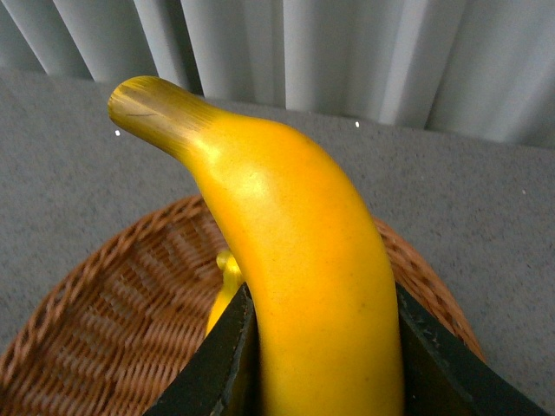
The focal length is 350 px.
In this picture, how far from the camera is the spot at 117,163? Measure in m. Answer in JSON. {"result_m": 0.376}
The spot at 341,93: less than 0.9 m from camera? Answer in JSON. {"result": true}
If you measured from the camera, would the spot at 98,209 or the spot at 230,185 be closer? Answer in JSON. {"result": "spot at 230,185"}
